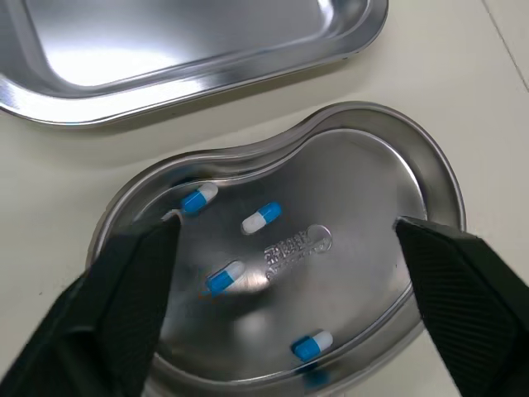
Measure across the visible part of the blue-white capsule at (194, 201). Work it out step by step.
Real size ~ 1.9 cm
Edges: (183, 210), (216, 186)
Size in the image = sqrt((216 - 183)**2 + (210 - 186)**2) = 41 px
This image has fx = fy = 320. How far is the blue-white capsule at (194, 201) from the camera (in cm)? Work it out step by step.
Depth = focal length * real size / size in the image = 320 * 1.9 / 41 = 14.8 cm
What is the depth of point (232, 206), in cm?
15.6
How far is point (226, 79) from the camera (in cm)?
14.3
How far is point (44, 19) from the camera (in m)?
0.155
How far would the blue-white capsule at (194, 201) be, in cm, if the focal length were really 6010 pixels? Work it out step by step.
Depth = focal length * real size / size in the image = 6010 * 1.9 / 41 = 278.5 cm
